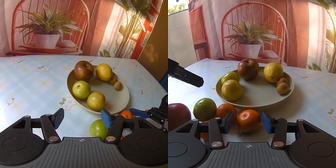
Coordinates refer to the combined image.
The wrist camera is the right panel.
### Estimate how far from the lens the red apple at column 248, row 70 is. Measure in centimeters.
approx. 28.3 cm

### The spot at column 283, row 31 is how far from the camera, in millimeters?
approx. 454 mm

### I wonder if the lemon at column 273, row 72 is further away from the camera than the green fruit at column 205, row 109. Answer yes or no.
yes

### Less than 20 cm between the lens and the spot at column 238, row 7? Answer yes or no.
no

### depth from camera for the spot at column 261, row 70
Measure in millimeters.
approx. 335 mm

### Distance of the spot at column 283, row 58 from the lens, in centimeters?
approx. 52.8 cm

